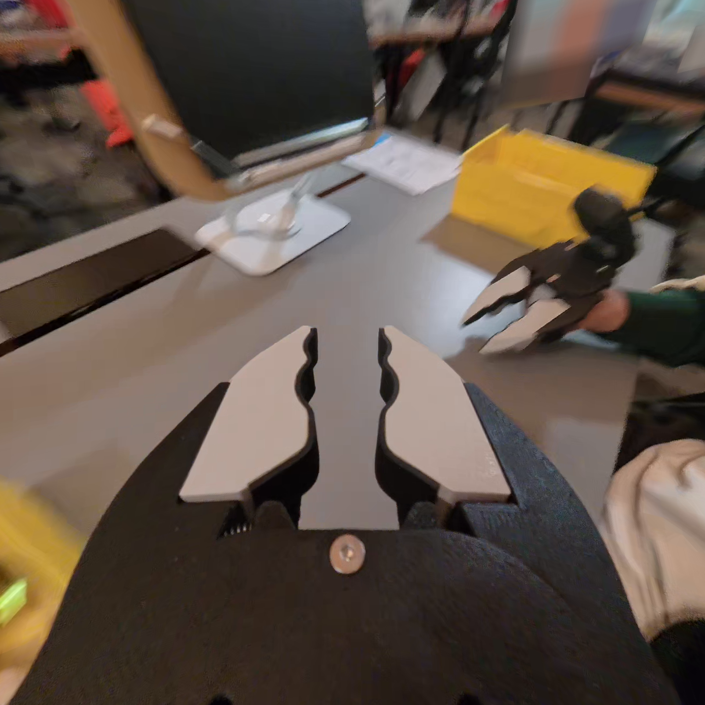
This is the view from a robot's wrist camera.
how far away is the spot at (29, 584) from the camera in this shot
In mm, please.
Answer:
Approx. 214 mm.
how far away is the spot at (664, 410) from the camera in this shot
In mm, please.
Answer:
Approx. 426 mm.
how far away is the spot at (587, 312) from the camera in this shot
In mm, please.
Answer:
Approx. 303 mm.
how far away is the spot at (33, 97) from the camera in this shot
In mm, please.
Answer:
Approx. 2635 mm.
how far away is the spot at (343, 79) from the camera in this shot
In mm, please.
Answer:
Approx. 377 mm.
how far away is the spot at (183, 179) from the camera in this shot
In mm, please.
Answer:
Approx. 294 mm.
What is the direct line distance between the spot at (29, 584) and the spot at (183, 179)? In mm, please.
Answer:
Approx. 355 mm.
